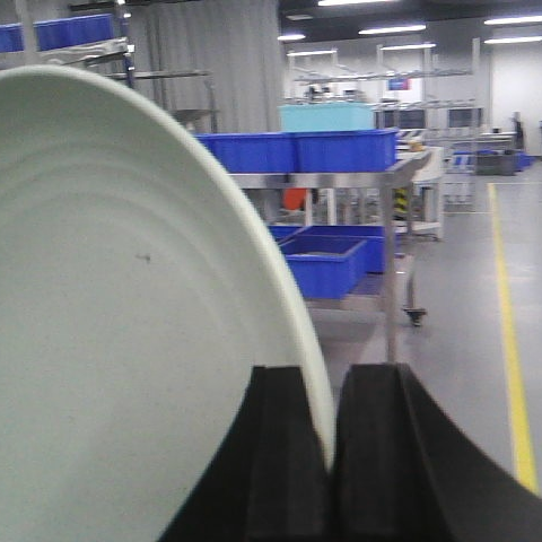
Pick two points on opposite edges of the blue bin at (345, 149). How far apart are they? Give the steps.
Physical span ≈ 12.9 cm
Edges: (345, 132), (346, 172)
Span in the image = √((346 − 345)² + (172 − 132)²) = 40 px
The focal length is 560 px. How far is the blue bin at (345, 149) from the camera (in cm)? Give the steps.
Distance = focal length × physical span / span in the image = 560 × 12.9 / 40 = 180.6 cm
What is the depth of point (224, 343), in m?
0.147
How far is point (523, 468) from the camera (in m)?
1.720
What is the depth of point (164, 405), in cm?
15.6
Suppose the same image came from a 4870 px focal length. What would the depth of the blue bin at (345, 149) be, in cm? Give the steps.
Distance = focal length × physical span / span in the image = 4870 × 12.9 / 40 = 1570.6 cm
